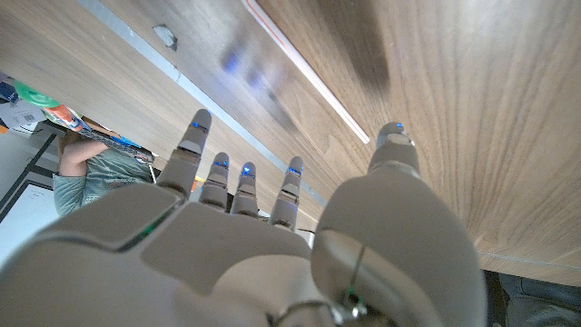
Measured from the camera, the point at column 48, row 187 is 1.29 meters away.
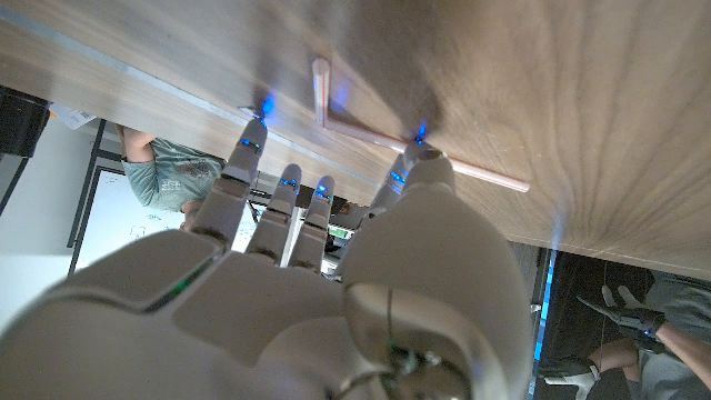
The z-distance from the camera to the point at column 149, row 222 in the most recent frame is 1.59 meters.
